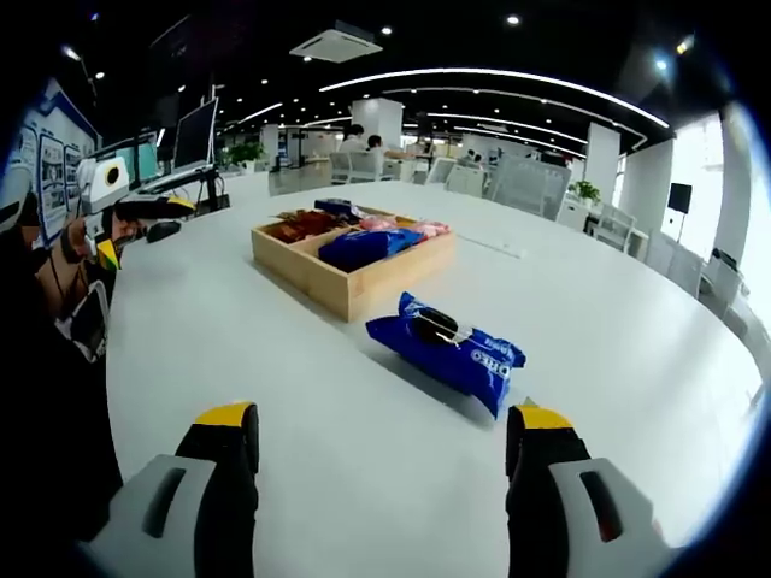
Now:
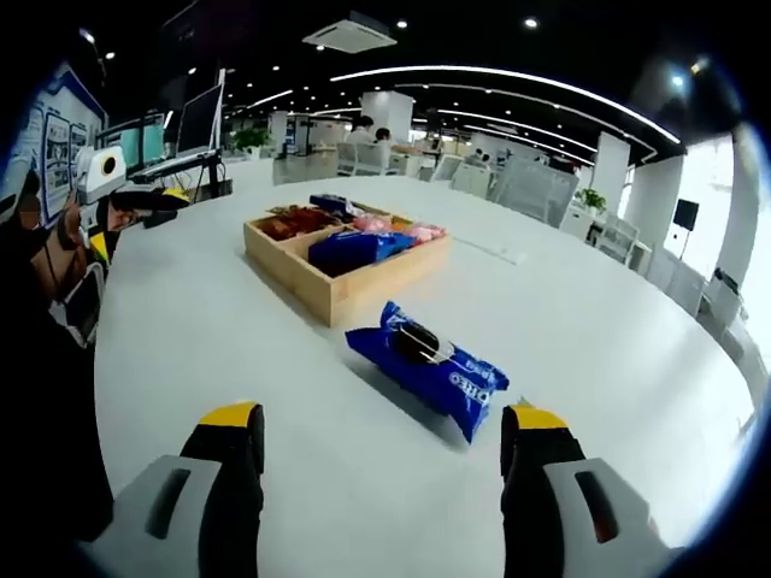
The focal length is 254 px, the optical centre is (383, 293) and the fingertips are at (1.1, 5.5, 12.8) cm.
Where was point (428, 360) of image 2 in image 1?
[447, 342]
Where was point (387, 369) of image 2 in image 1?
[408, 356]
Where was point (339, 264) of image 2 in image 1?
[351, 261]
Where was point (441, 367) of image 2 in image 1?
[461, 347]
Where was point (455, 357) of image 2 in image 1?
[474, 336]
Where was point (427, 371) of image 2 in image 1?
[448, 352]
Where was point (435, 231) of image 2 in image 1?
[439, 228]
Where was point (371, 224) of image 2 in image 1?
[377, 224]
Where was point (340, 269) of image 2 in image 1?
[353, 265]
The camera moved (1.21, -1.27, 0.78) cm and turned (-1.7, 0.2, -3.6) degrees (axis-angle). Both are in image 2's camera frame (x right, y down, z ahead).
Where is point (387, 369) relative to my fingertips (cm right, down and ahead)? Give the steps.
Match in image 1: (408, 356)
Lens distortion: too large to triangulate
Depth by eye ~ 16.8 cm
Right of the camera ~ 0.3 cm
Down from the camera ~ 5.2 cm
Offset = (right, down, depth) - fingertips = (0.3, 5.2, 16.8) - (1.1, 5.5, 12.8) = (-0.8, -0.3, 4.0) cm
Is that point where the fingertips would close? no
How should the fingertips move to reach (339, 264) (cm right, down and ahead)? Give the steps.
Match in image 1: (351, 261)
Lens distortion: small
With the camera's turn undone = (351, 261) rotated by (1.7, -0.2, 3.6) degrees = (352, 251)
Parallax in x = 352 - 339 = 13 px
Pixels from centre = 352 - 383 = -31 px
Depth = (focal length * move right - pixels from centre * move ahead) / parallax = (254 * 1.21 - (-31) * 0.78) / 13 = (307.34 - (-24.18)) / 13 = 331.52 / 13 = 25.5 cm
Right of the camera = (x - centre x) * depth / focal length = (339 - 383) * 25.5 / 254 = -4.4 cm
Down from the camera = (y - centre y) * depth / focal length = (264 - 293) * 25.5 / 254 = -2.9 cm
Offset = (right, down, depth) - fingertips = (-4.4, -2.9, 25.5) - (1.1, 5.5, 12.8) = (-5.5, -8.4, 12.7) cm
Is that point where the fingertips would close? no
